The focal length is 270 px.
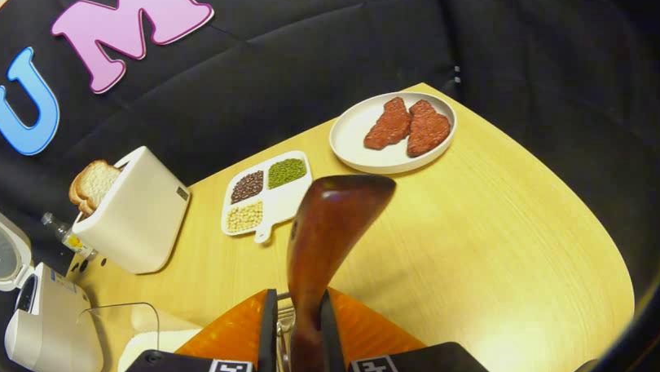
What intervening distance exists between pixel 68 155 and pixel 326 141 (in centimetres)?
73.0

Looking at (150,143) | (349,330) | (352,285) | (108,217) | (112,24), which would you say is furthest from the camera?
(150,143)

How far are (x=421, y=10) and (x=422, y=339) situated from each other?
747 mm

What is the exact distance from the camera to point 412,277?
0.225 metres

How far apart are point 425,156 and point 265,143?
434 mm

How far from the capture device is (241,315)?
4.17 inches

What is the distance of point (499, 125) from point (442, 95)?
368 millimetres

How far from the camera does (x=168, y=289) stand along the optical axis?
1.046 feet

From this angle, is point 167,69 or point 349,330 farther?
point 167,69

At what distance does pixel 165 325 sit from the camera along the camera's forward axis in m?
0.161

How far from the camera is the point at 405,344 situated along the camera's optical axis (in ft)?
0.269

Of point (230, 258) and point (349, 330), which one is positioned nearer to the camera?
point (349, 330)

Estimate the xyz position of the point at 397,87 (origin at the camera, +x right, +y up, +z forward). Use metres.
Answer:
(0.183, 0.285, 0.625)

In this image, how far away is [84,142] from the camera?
1.514ft

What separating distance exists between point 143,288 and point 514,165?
59.9cm

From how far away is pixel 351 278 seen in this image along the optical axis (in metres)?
0.249

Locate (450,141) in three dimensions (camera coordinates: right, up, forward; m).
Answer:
(0.158, 0.063, 0.312)

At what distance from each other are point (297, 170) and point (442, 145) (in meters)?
0.216

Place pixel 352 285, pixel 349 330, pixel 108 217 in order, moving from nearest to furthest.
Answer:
pixel 349 330
pixel 352 285
pixel 108 217

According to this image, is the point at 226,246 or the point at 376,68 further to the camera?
the point at 376,68

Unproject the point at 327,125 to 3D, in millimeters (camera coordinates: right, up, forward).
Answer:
(-2, 131, 489)

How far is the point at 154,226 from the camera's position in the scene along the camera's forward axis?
1.176 ft

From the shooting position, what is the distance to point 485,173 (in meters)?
0.275
